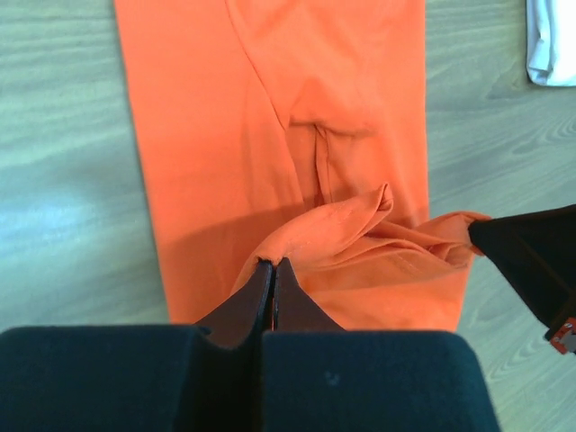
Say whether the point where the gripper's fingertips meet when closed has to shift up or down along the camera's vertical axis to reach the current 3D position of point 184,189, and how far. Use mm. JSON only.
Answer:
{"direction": "up", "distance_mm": 37}

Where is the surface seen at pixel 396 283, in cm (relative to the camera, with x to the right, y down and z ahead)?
(6.7, 4.0, 22.3)

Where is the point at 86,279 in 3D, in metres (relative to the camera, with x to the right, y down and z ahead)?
(-0.112, 0.033, 0.193)

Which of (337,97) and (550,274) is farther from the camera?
(337,97)

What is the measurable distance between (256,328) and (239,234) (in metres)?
0.144

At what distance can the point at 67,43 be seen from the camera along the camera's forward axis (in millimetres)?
182

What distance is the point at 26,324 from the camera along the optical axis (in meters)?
0.182

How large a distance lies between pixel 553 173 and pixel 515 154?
71 mm

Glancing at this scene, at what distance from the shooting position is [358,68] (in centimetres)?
24.9

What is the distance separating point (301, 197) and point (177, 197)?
0.256ft

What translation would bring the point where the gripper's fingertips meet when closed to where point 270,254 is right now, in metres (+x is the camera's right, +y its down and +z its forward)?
(-0.002, -0.005, -0.003)

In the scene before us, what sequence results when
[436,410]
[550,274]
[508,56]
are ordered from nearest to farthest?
[436,410]
[550,274]
[508,56]

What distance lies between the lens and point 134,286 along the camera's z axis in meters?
0.204

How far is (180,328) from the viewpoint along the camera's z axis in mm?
36

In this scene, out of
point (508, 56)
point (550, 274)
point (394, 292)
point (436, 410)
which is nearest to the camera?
point (436, 410)

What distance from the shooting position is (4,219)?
0.175 m

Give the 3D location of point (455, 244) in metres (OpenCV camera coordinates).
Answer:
(0.107, 0.016, 0.227)

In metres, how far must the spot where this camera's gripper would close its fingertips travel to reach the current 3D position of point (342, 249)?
0.053

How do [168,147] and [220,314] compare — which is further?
[168,147]

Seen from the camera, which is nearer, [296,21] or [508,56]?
[296,21]

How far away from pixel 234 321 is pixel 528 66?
399mm

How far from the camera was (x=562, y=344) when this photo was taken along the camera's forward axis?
16.0cm

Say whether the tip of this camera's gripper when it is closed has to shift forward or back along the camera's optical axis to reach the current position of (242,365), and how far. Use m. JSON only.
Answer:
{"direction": "back", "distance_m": 0.100}

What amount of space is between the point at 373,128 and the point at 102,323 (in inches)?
8.44

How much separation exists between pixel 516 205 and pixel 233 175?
296 mm

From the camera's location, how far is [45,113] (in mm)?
180

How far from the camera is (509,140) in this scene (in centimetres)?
34.2
